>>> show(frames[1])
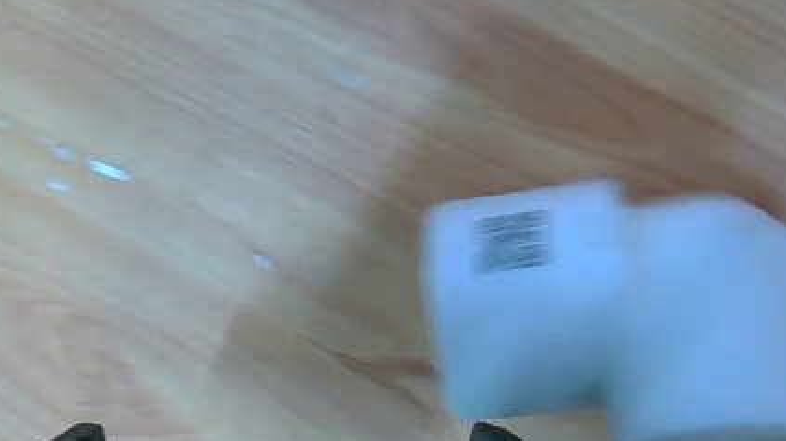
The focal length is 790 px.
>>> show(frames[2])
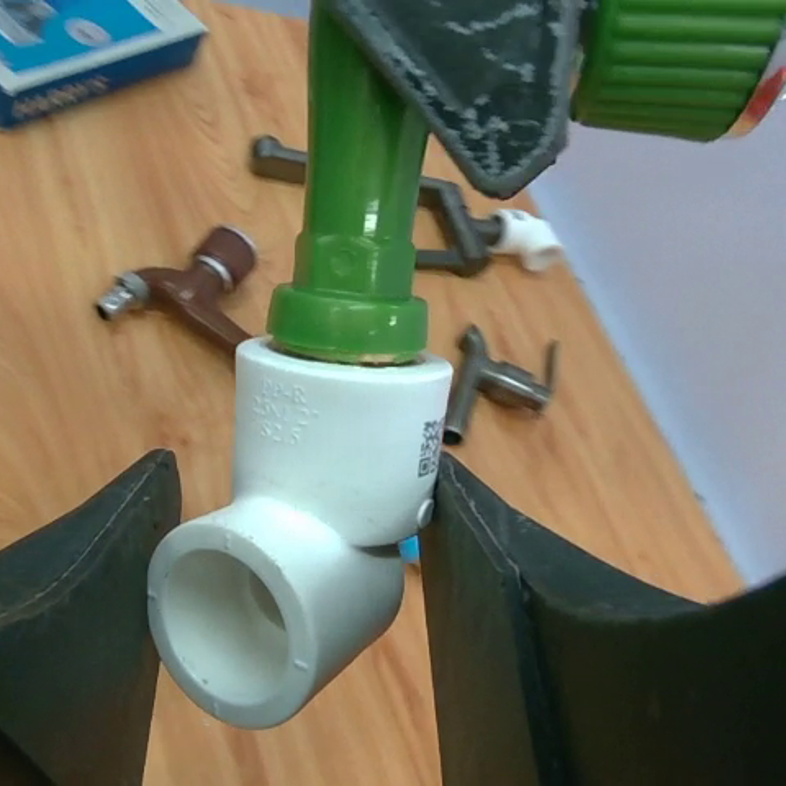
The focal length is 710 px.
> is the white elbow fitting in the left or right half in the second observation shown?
Left
